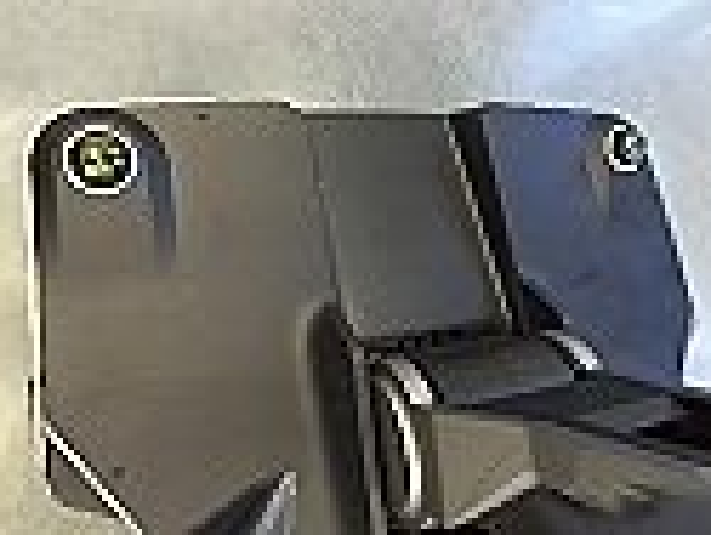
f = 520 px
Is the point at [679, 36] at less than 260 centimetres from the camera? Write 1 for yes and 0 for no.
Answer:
1
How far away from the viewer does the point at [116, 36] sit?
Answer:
70.1 centimetres
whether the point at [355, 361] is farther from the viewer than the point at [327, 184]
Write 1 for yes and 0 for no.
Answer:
0
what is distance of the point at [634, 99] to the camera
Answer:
103.7 centimetres
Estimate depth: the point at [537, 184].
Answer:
54.7 centimetres
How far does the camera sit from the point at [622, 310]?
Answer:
55.0 centimetres
